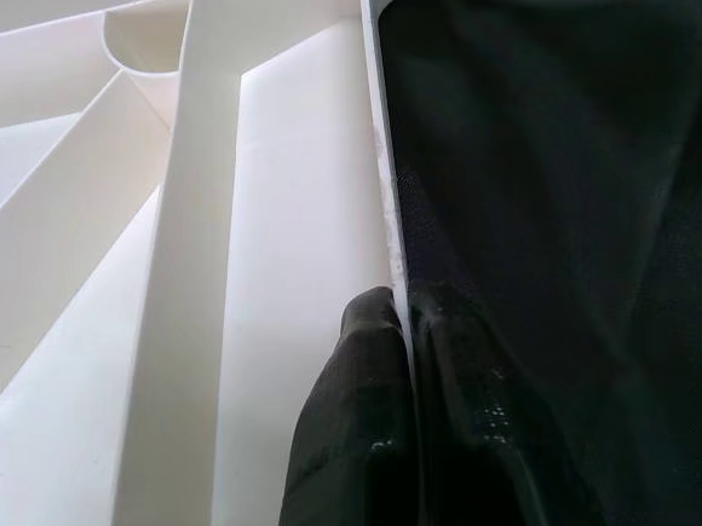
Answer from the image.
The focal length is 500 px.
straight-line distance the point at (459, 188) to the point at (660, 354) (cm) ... 6.6
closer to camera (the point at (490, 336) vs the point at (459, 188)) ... point at (490, 336)
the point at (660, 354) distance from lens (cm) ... 10.9
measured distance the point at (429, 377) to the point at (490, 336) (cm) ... 1.2
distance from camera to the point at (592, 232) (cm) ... 12.8
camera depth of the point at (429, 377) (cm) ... 7.0
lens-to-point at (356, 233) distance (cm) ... 14.3
